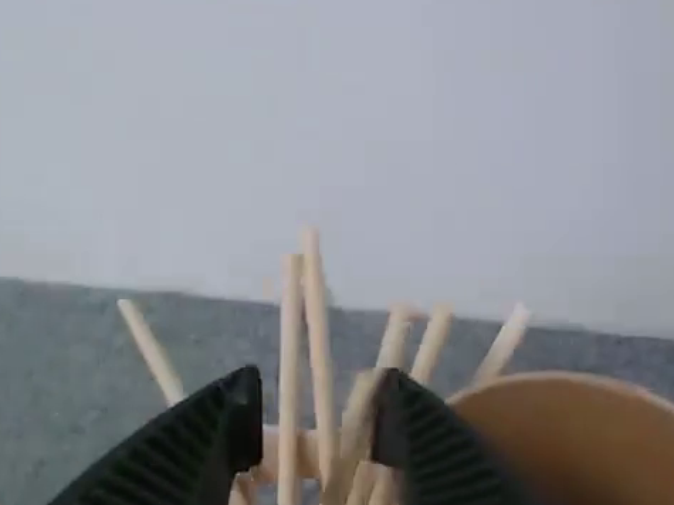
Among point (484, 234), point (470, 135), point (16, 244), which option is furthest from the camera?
point (16, 244)

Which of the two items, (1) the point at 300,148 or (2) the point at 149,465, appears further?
(1) the point at 300,148

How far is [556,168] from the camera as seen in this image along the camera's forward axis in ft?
1.279

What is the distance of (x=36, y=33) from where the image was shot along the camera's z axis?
1.370ft

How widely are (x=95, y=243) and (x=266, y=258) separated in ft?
0.500

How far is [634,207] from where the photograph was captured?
15.46 inches

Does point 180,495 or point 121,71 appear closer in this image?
point 180,495

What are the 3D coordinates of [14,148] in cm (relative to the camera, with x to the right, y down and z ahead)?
(-24.8, -8.0, 48.5)

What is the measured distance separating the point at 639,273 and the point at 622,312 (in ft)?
0.113

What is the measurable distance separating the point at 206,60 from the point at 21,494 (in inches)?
11.57

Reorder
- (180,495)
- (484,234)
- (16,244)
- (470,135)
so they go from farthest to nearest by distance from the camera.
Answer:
1. (16,244)
2. (484,234)
3. (470,135)
4. (180,495)

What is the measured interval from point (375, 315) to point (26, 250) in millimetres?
320

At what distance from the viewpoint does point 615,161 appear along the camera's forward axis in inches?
14.86

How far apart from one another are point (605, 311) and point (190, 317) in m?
0.299

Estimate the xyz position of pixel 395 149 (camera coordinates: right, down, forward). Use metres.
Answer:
(0.037, -0.065, 0.408)

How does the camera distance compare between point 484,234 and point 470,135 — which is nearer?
point 470,135

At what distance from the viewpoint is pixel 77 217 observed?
51.7cm

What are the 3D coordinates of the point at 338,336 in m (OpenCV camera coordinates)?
(0.001, 0.059, 0.448)

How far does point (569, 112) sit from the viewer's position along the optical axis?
1.202ft

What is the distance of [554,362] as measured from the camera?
40.4 centimetres

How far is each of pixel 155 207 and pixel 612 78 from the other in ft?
1.064

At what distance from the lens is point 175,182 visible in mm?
468

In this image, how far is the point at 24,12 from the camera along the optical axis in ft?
1.345
